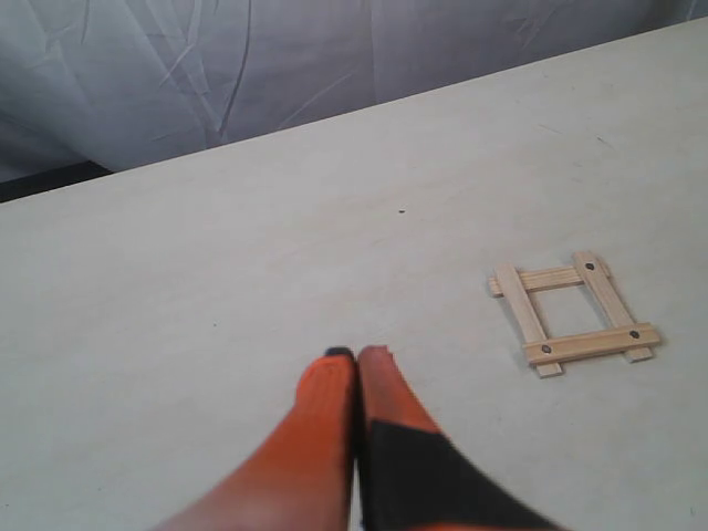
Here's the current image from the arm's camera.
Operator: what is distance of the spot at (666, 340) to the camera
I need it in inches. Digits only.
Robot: 17.9
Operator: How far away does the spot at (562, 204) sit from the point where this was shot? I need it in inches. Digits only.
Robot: 22.4
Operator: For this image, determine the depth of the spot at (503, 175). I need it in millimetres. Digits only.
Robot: 603
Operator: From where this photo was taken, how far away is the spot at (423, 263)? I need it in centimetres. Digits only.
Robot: 52.4
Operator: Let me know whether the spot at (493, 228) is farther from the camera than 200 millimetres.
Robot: yes
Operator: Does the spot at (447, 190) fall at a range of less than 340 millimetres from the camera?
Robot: no
